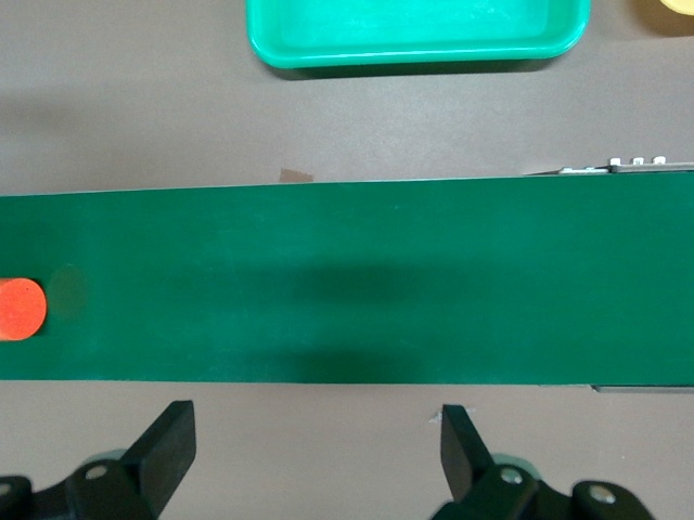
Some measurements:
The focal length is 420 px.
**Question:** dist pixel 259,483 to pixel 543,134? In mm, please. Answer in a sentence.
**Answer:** The distance separating pixel 259,483 and pixel 543,134 is roughly 418 mm.

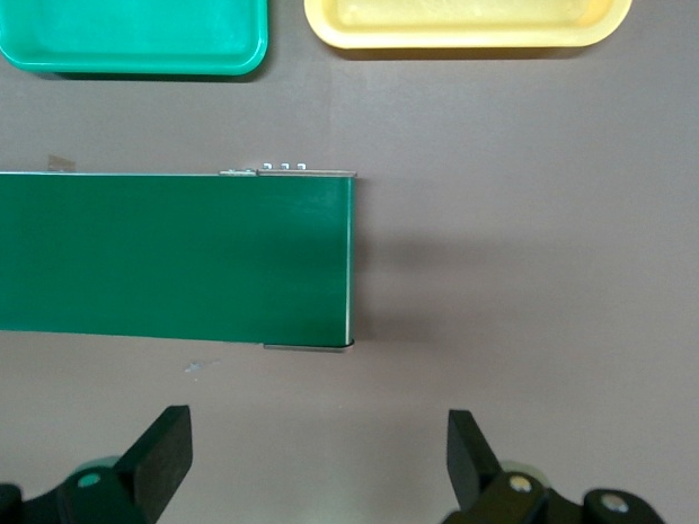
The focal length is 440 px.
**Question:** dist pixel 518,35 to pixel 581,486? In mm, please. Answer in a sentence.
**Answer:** The distance separating pixel 518,35 and pixel 581,486 is roughly 474 mm.

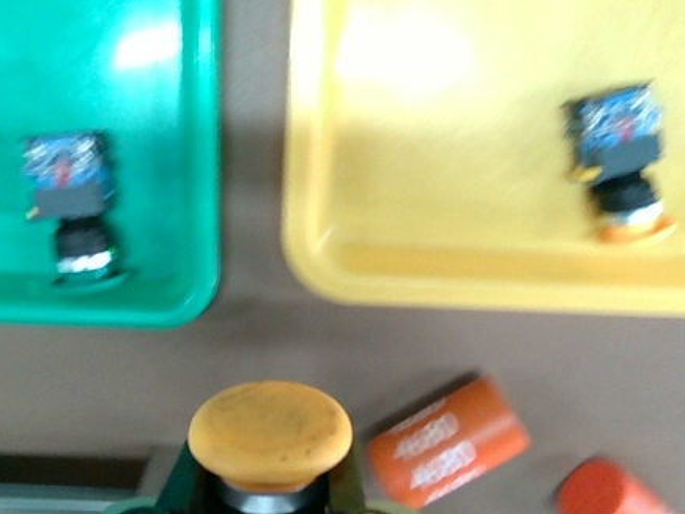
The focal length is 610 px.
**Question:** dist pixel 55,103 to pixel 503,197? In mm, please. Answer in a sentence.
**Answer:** The distance separating pixel 55,103 and pixel 503,197 is roughly 238 mm.

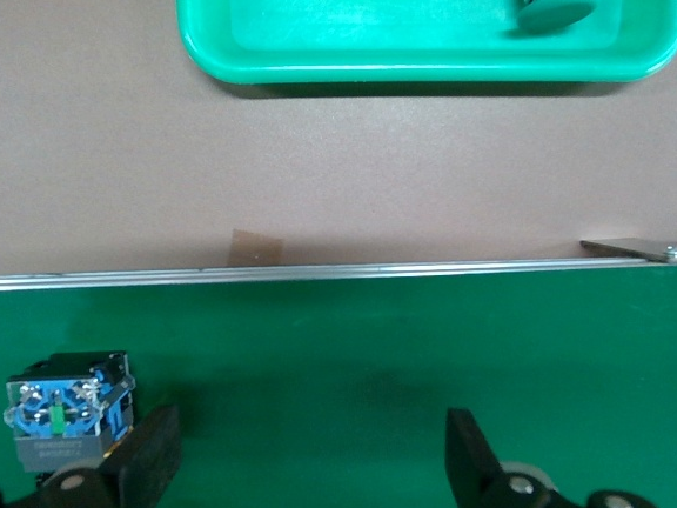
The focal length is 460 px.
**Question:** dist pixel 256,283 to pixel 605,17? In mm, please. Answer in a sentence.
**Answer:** The distance separating pixel 256,283 and pixel 605,17 is roughly 235 mm.

